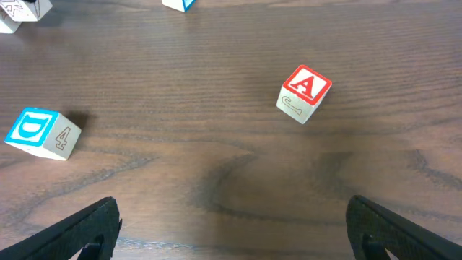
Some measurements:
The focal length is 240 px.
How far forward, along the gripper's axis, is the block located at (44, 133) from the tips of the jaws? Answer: 0.079 m.
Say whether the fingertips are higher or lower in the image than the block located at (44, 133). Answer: Lower.
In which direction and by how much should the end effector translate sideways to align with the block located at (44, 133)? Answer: Left 0.134 m.
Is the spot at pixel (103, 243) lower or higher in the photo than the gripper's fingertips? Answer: Lower.
